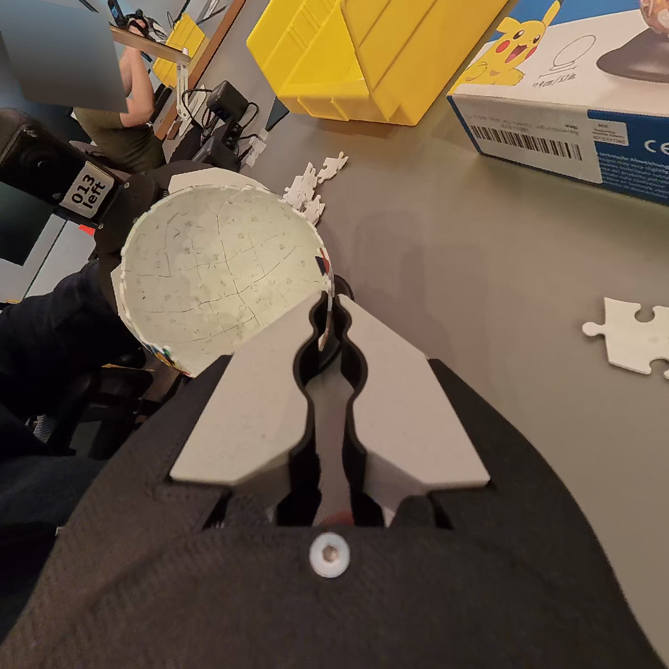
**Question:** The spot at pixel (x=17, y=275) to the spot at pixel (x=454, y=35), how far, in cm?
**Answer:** ~513.2 centimetres.

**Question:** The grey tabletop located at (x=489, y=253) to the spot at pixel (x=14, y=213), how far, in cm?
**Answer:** ~397.8 centimetres.

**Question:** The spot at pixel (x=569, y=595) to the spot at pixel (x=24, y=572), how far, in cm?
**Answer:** ~25.6 centimetres.

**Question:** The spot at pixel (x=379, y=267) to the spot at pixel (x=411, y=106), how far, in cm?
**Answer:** ~13.1 centimetres.

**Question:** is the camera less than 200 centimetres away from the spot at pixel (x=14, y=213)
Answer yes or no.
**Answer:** No.

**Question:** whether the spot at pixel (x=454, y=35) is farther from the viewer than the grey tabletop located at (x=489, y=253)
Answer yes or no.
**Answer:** Yes.

